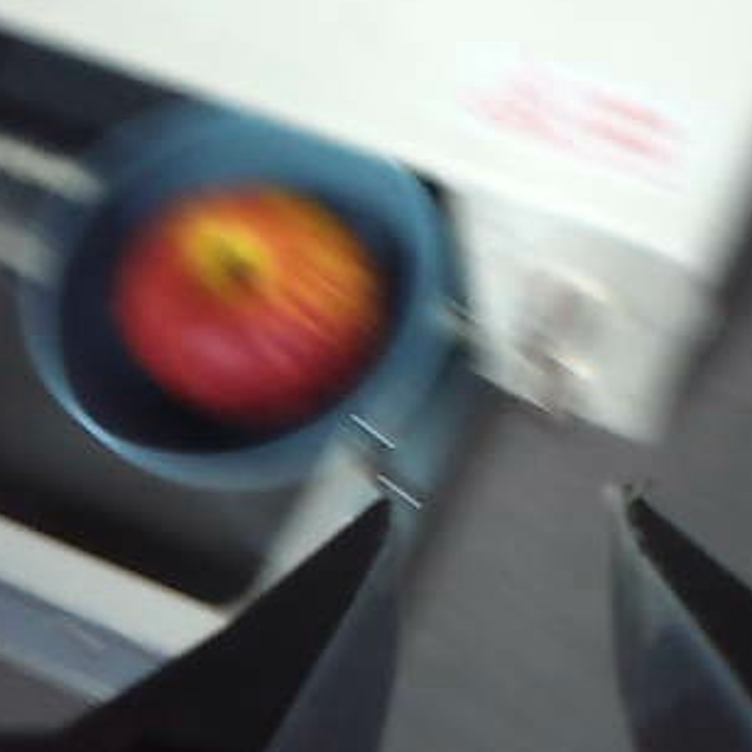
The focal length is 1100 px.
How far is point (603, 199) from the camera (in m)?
0.256
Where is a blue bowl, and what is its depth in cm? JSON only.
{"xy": [182, 150], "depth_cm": 32.0}
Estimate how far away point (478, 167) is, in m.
0.260
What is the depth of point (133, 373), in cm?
32.1
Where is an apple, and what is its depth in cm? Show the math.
Position in the image: (246, 290)
Endpoints: (166, 208), (334, 397)
Size in the image = √((334 - 166)² + (397 - 208)²) = 253 px
Physical size ≈ 7.3 cm
Distance = focal length · physical size / size in the image = 1100 · 7.3 / 253 = 31.7 cm
